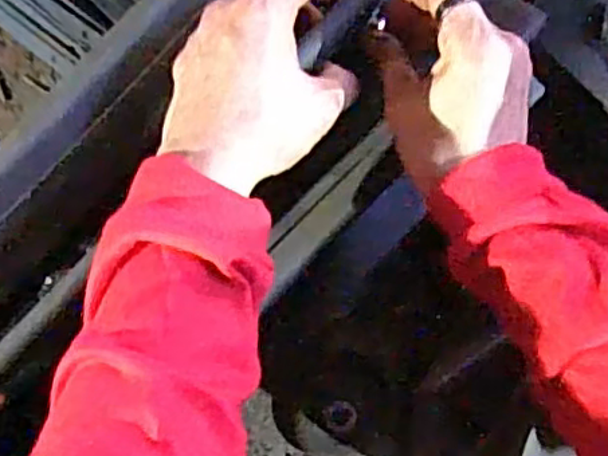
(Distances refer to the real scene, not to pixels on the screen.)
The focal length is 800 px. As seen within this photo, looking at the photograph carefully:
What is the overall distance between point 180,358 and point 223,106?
115 millimetres

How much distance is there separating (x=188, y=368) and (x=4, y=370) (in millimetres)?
148

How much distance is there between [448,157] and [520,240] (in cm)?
5.3

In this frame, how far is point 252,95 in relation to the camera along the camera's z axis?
368mm

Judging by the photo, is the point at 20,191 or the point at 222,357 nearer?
the point at 222,357

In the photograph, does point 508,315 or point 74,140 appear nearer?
point 508,315

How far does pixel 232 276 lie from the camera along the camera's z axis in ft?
1.124

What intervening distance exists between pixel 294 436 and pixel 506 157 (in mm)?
422

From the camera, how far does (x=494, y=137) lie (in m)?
0.375

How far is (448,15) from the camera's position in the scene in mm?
374

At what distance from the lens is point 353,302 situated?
0.715m

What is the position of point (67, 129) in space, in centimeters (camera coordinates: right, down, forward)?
(-13.1, -5.5, 45.4)

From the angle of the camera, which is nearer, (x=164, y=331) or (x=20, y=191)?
(x=164, y=331)

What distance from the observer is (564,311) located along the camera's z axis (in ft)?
1.112

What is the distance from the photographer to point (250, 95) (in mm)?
368

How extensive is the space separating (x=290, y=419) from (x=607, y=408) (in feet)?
1.423

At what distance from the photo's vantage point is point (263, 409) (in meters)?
0.720

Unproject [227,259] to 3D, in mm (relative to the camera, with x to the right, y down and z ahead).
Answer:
(-32, 14, 342)

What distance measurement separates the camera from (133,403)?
315mm

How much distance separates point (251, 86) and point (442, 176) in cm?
9.9

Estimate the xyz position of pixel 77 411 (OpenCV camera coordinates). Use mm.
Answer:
(-90, 73, 322)
